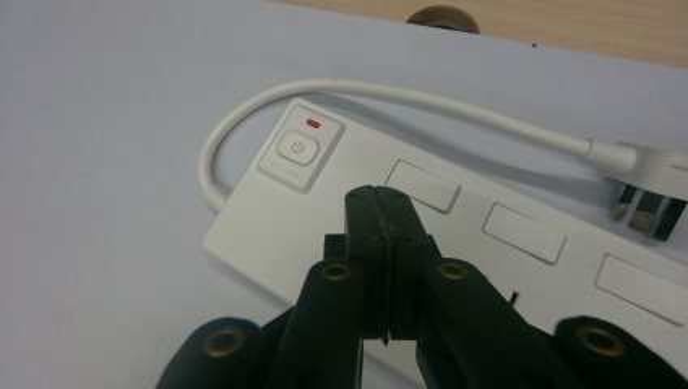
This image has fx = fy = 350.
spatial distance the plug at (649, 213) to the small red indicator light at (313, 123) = 0.145 m
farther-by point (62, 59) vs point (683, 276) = 0.114 m
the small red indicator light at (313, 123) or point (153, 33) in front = the small red indicator light at (313, 123)
